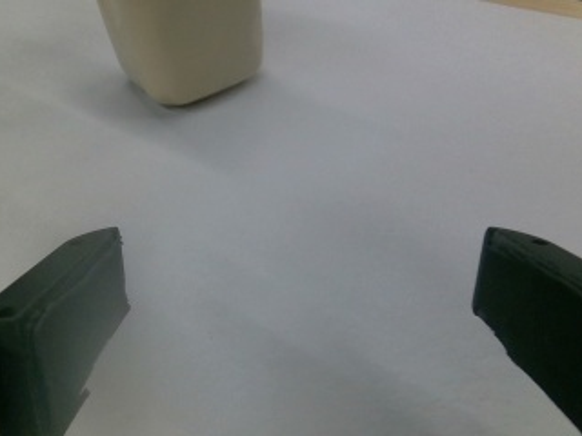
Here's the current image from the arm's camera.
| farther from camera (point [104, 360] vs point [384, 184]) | Point [384, 184] |
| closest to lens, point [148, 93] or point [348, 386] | Point [348, 386] |
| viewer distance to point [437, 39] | 29.6 centimeters |
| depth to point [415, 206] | 18.5 centimeters |
